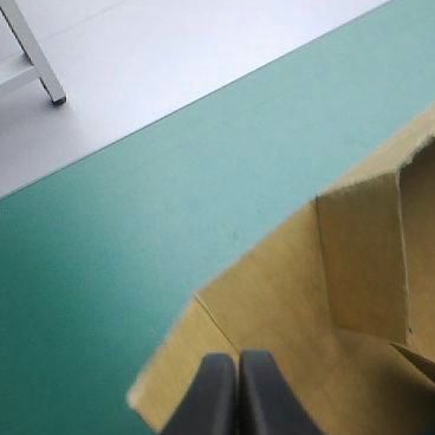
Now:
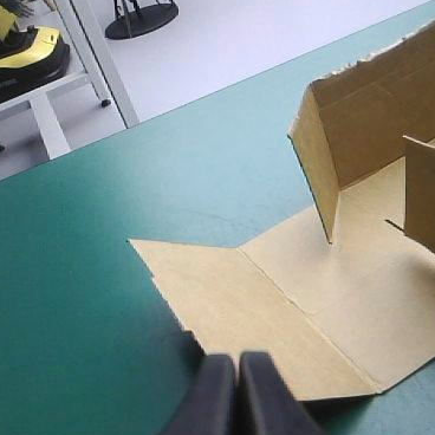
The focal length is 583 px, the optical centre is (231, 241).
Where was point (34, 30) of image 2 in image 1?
out of view
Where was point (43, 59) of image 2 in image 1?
out of view
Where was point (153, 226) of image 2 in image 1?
[141, 333]
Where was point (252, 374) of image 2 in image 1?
on the gripper
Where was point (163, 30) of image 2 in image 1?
out of view
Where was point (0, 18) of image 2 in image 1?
out of view
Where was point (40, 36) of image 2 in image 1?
out of view
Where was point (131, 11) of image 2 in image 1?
out of view
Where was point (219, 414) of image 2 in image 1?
on the gripper
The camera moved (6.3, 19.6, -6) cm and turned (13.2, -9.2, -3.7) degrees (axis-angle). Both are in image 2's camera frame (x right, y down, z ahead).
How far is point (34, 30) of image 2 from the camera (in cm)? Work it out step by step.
Same point in image 1: out of view, so can't triangulate
Depth ≈ 330.5 cm
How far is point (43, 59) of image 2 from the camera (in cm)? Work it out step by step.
Same point in image 1: out of view, so can't triangulate
Depth ≈ 301.1 cm
